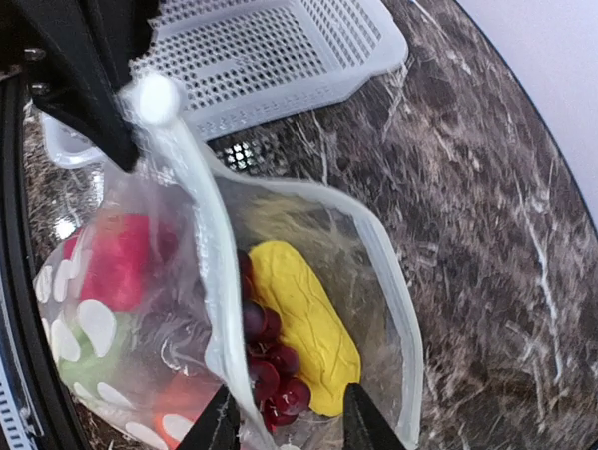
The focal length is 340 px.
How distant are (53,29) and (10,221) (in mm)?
362

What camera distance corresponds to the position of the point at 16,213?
0.316 m

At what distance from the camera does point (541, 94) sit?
0.417m

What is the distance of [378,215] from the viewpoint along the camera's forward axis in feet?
1.150

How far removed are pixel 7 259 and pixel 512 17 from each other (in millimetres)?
783

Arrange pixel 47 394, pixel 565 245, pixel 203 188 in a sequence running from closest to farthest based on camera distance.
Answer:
pixel 203 188
pixel 47 394
pixel 565 245

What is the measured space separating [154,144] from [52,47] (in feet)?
0.167

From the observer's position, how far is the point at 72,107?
0.109 meters

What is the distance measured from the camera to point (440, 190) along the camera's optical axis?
1.195 ft

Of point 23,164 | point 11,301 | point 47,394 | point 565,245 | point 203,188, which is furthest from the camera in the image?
point 565,245

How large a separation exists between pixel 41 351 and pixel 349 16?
50.5 centimetres

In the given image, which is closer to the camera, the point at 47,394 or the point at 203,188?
the point at 203,188

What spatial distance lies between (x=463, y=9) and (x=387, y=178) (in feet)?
1.300

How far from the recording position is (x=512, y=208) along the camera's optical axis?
36.7 cm

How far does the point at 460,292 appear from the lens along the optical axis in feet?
1.104

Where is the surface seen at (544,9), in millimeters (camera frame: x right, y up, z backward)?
(359, 311, -339)

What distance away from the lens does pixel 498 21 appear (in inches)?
16.89

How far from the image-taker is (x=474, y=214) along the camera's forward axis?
14.20 inches

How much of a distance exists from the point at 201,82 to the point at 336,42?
0.168m

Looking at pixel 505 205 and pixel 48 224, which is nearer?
pixel 48 224

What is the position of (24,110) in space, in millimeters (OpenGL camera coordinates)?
(-382, 160, -351)

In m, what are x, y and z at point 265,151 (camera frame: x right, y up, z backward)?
(-0.036, 0.078, -0.358)
